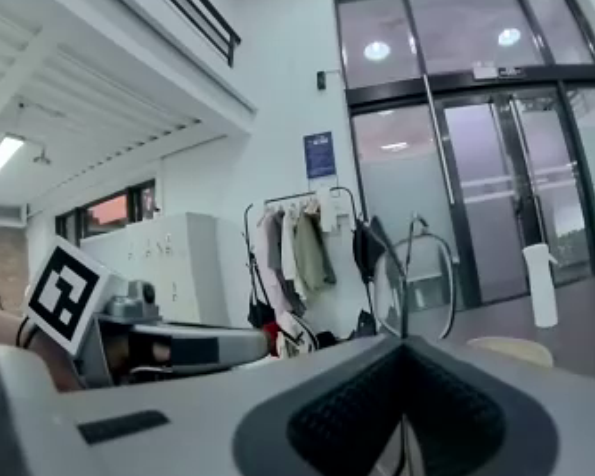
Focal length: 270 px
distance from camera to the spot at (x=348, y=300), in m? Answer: ~2.50 m
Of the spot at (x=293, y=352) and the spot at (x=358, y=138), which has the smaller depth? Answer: the spot at (x=293, y=352)
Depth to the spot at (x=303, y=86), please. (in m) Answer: ~2.71 m
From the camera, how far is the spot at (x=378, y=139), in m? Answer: ~2.68 m
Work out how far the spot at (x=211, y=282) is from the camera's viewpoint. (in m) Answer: ~2.93 m
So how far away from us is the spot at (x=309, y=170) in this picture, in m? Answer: ~2.67 m
